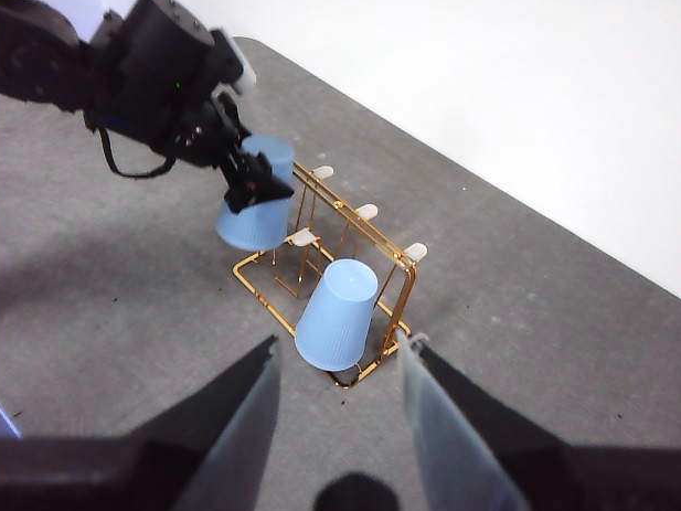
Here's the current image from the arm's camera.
- Say the depth of point (480, 349). I need it in cm.
- 64.9 cm.
- Say the depth of point (443, 278). I need it in cm.
- 72.2 cm.
- Say the depth of point (152, 365). I need it in cm.
- 55.5 cm.
- Say the depth of the rack at (358, 224). I need it in cm.
- 52.4 cm.
